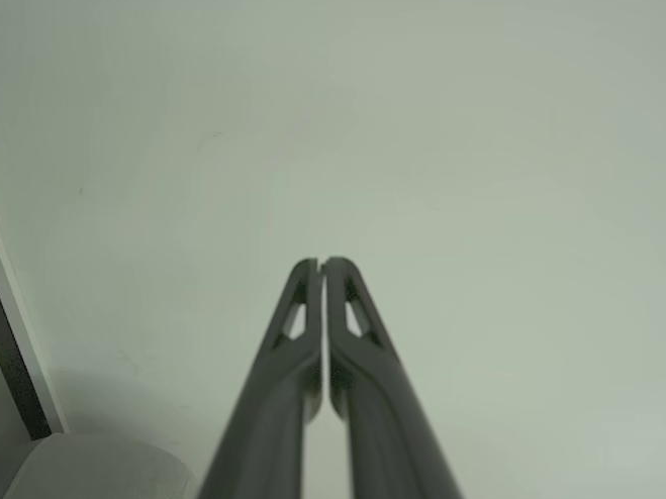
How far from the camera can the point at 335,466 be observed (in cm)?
88.3

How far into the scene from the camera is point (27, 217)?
638 millimetres

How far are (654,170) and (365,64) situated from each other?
1.274 feet

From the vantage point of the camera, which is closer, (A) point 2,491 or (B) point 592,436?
(A) point 2,491

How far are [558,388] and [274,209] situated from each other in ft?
1.790

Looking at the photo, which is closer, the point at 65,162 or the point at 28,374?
the point at 65,162

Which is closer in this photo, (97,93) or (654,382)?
(97,93)

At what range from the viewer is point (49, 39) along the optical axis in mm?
525

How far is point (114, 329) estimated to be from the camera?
0.737 m

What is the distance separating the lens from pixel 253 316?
0.726 metres

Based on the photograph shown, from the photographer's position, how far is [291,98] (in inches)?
22.27

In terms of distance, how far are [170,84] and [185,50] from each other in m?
0.044

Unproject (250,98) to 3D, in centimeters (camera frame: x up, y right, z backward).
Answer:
(17.7, -9.6, -56.4)

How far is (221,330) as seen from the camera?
0.739 metres

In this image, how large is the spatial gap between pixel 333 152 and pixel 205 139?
0.156m

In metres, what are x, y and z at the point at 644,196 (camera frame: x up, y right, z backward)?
(0.069, 0.400, -0.641)

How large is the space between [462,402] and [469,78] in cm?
52.1

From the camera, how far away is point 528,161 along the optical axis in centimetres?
61.4

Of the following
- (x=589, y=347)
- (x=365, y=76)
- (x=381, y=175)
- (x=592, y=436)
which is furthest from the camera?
(x=592, y=436)

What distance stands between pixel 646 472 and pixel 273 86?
0.944 m

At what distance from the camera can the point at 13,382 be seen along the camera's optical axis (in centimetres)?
77.9

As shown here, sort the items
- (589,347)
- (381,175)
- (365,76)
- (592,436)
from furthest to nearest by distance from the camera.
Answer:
(592,436) → (589,347) → (381,175) → (365,76)

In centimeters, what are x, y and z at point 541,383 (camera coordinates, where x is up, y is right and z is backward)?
(-21.3, 33.2, -80.4)
